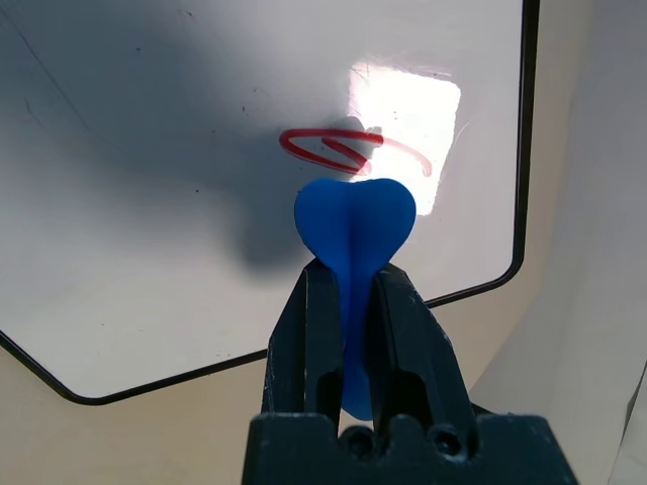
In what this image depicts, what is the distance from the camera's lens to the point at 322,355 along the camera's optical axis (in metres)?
0.079

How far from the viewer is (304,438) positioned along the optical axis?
5.9 centimetres

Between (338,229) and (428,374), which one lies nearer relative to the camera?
(428,374)

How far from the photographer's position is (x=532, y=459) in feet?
0.191

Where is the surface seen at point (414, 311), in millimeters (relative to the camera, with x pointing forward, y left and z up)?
(92, -23, -16)

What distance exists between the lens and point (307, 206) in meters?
0.108

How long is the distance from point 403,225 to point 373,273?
0.050 ft

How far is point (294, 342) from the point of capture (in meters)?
0.084

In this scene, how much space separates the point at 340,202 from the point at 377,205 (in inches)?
0.40

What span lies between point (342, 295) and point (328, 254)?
0.012 meters

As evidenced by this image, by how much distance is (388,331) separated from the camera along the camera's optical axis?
3.42 inches

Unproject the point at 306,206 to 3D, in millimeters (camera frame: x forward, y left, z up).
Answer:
(108, 3, 10)

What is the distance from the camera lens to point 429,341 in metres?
0.085

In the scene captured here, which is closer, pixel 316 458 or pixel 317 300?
pixel 316 458

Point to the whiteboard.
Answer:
[302,102]

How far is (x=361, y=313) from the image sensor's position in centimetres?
10.6

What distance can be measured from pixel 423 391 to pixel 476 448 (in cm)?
1.5
